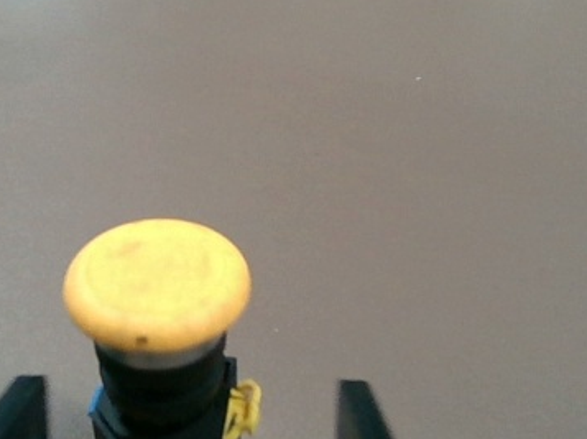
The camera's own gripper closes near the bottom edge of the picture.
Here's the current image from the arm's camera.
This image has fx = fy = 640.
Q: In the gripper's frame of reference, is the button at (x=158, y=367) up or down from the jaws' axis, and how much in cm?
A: 3.1 cm up.
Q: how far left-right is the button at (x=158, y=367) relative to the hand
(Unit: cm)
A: 0.4 cm to the left.
